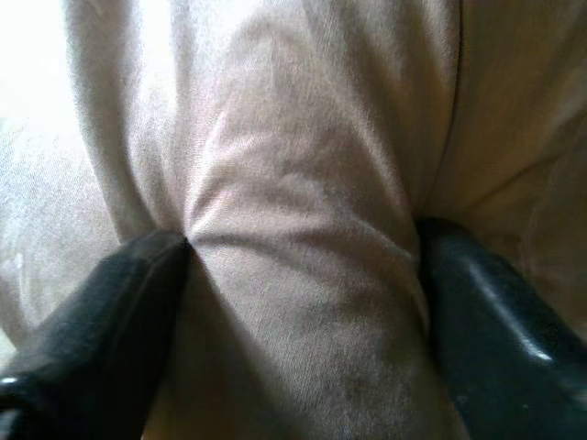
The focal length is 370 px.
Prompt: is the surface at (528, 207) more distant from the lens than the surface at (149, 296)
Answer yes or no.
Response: yes

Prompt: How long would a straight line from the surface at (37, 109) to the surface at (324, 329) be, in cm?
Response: 10.6 cm

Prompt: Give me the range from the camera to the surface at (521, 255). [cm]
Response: 9.3 cm

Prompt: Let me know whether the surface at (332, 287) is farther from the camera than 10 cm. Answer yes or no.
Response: no

